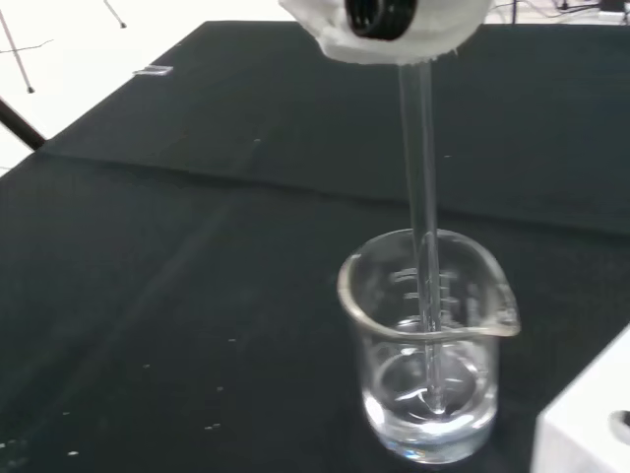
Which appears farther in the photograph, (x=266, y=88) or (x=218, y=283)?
(x=266, y=88)

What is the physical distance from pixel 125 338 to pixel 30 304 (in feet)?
0.295

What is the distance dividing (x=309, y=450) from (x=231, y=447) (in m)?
0.042

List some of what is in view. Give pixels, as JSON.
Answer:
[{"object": "glass rod", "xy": [420, 228]}]

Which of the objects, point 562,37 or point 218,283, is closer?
point 218,283

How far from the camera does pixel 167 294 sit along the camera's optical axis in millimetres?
418

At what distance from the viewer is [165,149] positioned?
1.875ft

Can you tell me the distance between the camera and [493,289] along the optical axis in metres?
0.251

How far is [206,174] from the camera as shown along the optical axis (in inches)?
20.74

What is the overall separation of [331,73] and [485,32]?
177 millimetres

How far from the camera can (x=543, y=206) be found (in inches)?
16.95

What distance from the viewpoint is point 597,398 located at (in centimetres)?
21.7

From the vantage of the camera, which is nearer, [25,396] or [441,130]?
[25,396]

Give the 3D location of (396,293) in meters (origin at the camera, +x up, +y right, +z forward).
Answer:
(-0.027, 0.038, 0.295)

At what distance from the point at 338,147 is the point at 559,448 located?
35.7cm

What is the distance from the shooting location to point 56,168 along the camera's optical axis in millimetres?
573

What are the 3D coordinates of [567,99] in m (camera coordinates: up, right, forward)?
(0.122, 0.220, 0.535)

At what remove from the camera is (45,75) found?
2.669 meters
